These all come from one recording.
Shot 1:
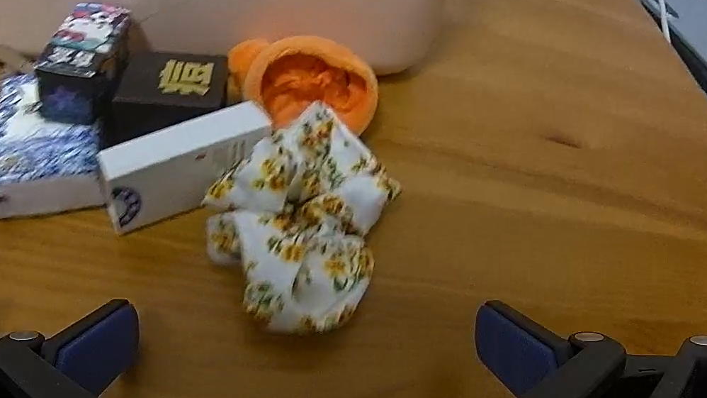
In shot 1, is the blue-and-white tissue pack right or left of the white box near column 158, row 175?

left

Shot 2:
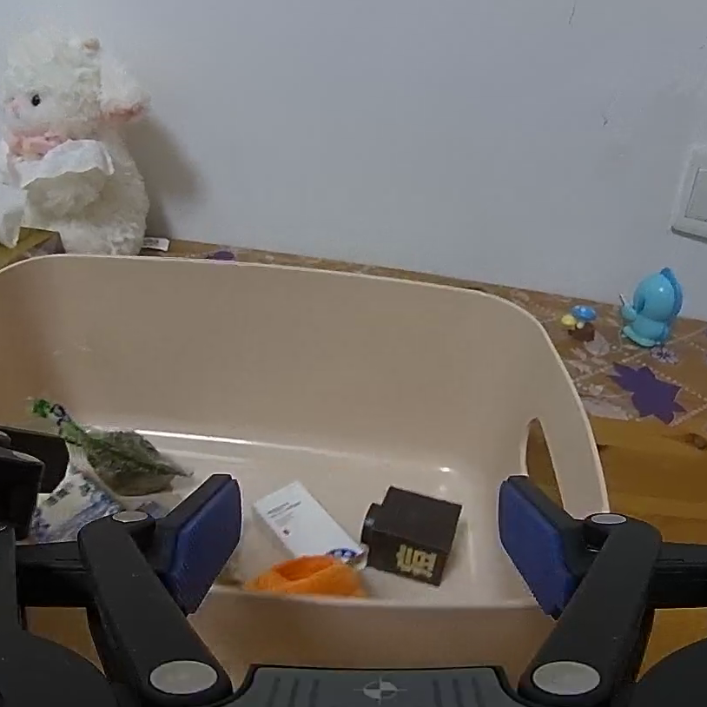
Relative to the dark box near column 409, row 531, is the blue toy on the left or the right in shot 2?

right

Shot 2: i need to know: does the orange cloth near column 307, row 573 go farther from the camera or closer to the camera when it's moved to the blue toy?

farther

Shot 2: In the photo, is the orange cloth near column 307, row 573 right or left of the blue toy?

left

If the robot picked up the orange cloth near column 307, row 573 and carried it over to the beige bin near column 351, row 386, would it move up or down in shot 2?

up

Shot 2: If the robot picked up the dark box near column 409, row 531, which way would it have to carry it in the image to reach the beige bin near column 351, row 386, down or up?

up

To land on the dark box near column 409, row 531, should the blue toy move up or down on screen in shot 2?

down

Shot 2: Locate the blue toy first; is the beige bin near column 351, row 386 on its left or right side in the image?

left

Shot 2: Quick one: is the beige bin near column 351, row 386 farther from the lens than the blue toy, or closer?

closer

